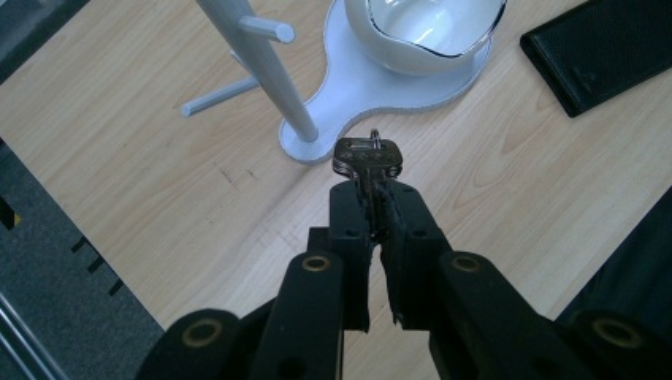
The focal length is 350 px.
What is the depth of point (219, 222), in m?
0.346
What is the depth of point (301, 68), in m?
0.364
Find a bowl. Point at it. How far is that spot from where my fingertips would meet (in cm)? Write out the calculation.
Where the fingertips would meet: pixel (365, 212), depth ≈ 11.4 cm
Bowl: pixel (435, 34), depth ≈ 33.9 cm
Ahead = object depth - fingertip depth = 33.9 - 11.4 = 22.5 cm
Right of the fingertips ≈ 8.8 cm
Down from the fingertips ≈ -16.2 cm
Total distance = √(ahead² + right² + down²) = √(22.5² + 8.8² + (-16.2)²) = 29.1 cm
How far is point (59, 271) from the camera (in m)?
1.025
